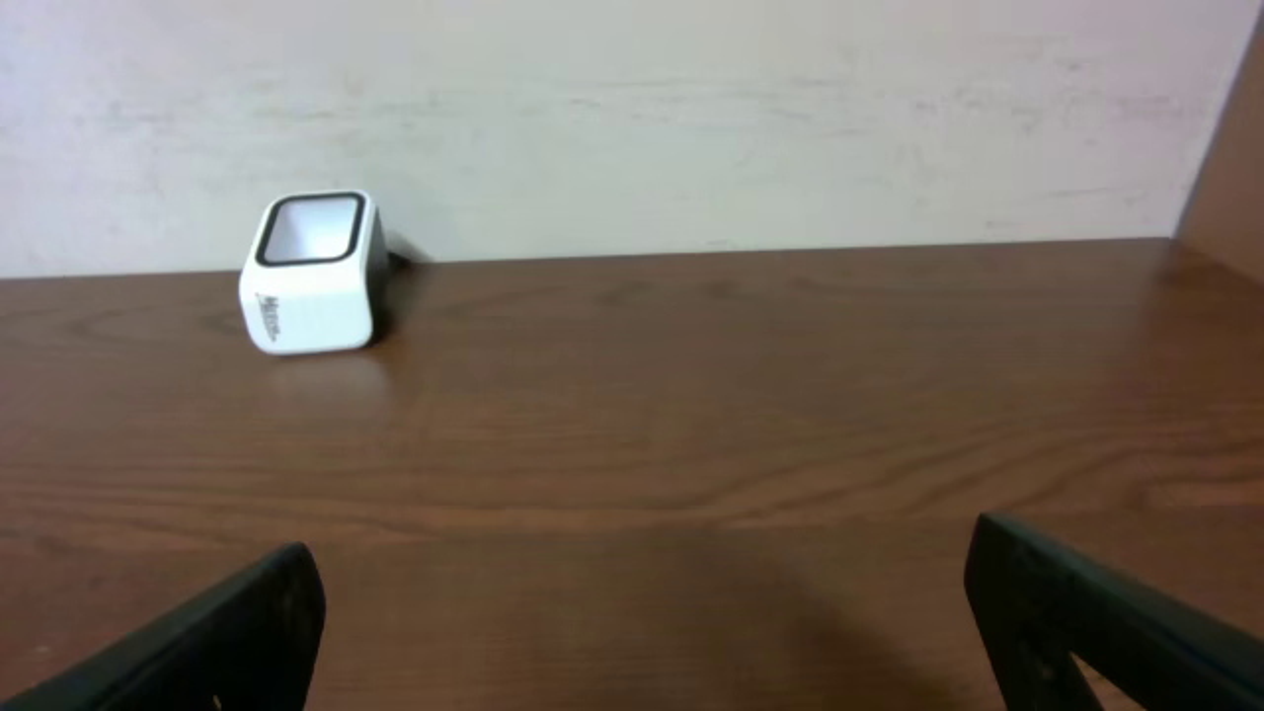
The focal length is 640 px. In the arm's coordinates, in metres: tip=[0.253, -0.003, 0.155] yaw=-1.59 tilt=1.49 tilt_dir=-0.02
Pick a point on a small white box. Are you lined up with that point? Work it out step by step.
Small white box: at (313, 273)
Spot straight below the gripper: below the image
Error right in the image: about -0.224 m
Error up in the image: about 0.353 m
Image right, in the arm's axes = (cos(yaw), sin(yaw)) = (cos(-1.59), sin(-1.59)) = (-0.019, -1.000)
Image up, in the arm's axes = (-sin(yaw), cos(yaw)) = (1.000, -0.019)
Move = error right * image right + error up * image up = -0.224 * (-0.019, -1.000) + 0.353 * (1.000, -0.019) = (0.357, 0.217) m
New position = tip + move = (0.253, -0.003) + (0.357, 0.217) = (0.610, 0.214) m
Distance to move = sqrt(0.357^2 + 0.217^2) = 0.418 m
Lined up (within 0.02 m)? 0.418 >= 0.02, so no
